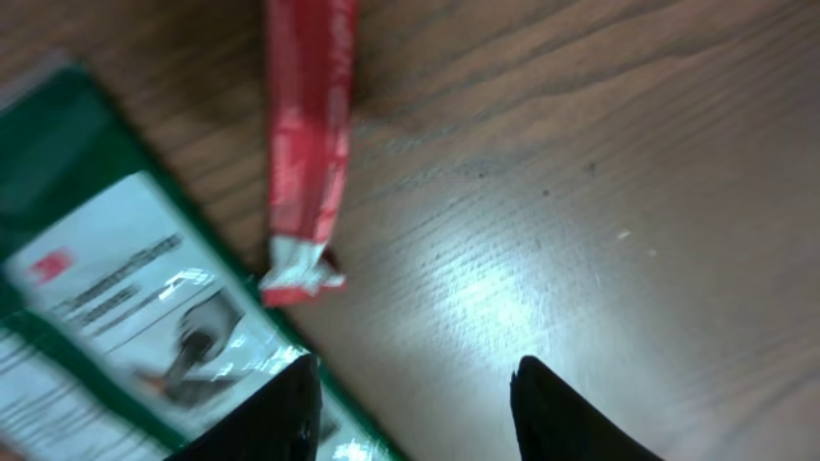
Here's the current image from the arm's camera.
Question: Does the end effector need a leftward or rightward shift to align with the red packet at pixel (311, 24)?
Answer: Left

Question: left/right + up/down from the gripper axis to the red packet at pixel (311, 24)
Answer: Left 1.3 in, then up 2.9 in

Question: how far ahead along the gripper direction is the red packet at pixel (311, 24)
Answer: 3.5 in

